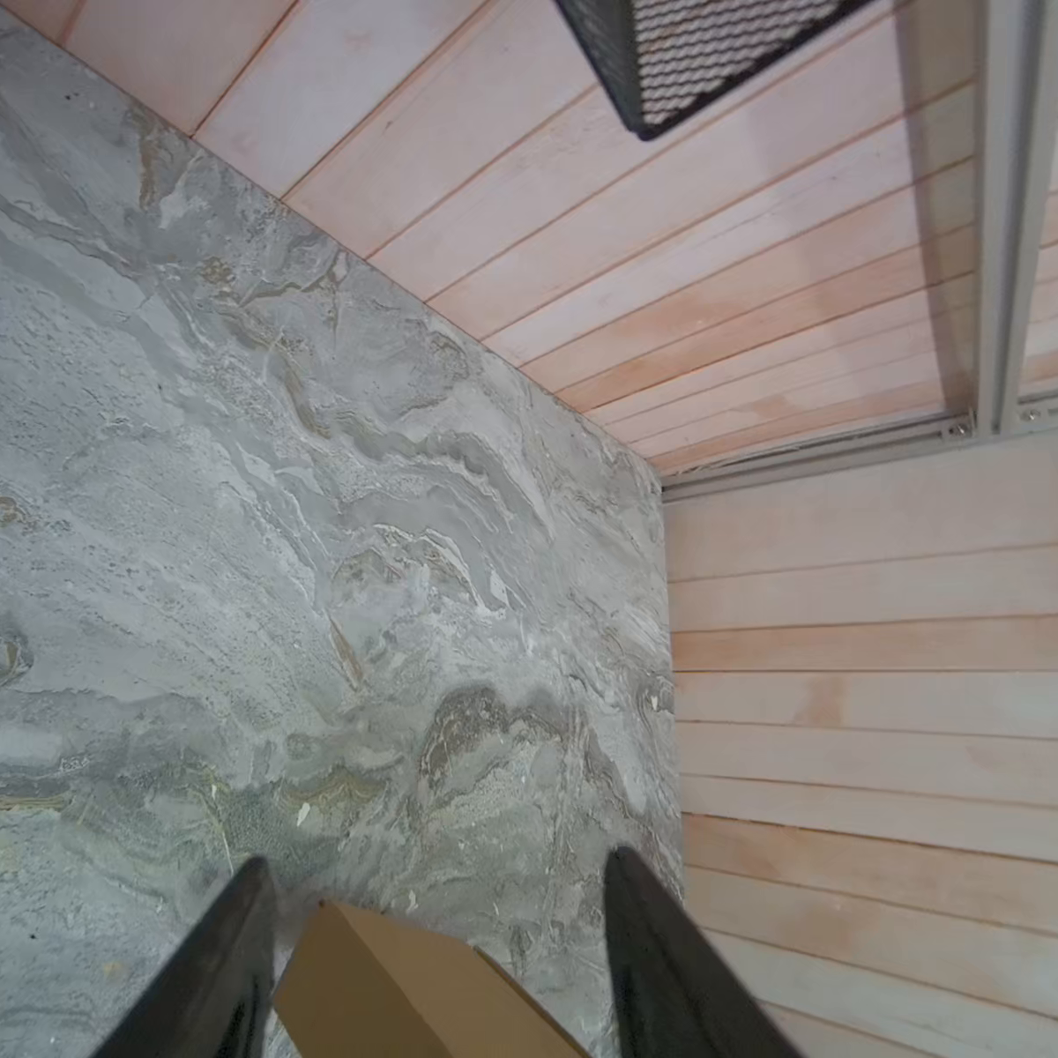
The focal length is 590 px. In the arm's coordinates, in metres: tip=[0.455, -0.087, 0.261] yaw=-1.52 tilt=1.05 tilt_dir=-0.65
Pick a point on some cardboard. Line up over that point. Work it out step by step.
Cardboard: pixel (395, 989)
Spot straight below the gripper: (11, 772)
Offset right in the image ≈ 0.135 m
Offset up in the image ≈ -0.089 m
Image right, in the arm's axes = (cos(yaw), sin(yaw)) = (cos(-1.52), sin(-1.52)) = (0.051, -0.999)
Image up, in the arm's axes = (-sin(yaw), cos(yaw)) = (0.999, 0.051)
Move = offset right × image right + offset up × image up = 0.135 × (0.051, -0.999) + (-0.089) × (0.999, 0.051) = (-0.082, -0.139) m
Target = tip + move = (0.455, -0.087) + (-0.082, -0.139) = (0.373, -0.226) m
Distance to move = √((-0.082)² + (-0.139)²) = 0.161 m
Lined up before moving (within 0.02 m)? 0.161 ≥ 0.02, so no
